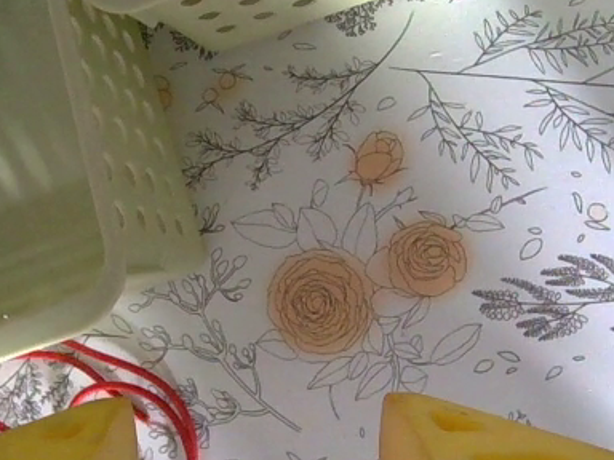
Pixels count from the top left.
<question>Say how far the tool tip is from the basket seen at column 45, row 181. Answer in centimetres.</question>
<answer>roughly 19.9 cm</answer>
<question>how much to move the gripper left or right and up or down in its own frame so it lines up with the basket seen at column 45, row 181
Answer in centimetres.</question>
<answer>left: 8.8 cm; down: 3.8 cm</answer>
